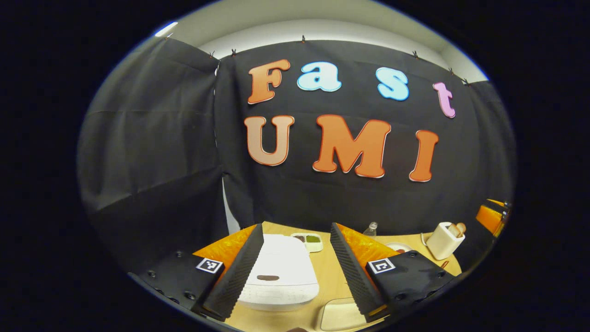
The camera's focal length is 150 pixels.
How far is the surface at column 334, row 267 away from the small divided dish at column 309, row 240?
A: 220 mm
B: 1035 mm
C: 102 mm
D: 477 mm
A
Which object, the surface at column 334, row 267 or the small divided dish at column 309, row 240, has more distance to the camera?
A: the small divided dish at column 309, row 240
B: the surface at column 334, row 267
A
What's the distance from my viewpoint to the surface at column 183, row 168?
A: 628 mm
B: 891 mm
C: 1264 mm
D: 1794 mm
A
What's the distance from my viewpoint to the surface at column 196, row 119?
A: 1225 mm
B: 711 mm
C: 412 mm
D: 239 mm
B
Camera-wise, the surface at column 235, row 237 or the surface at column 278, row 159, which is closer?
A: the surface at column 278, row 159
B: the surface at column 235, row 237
B
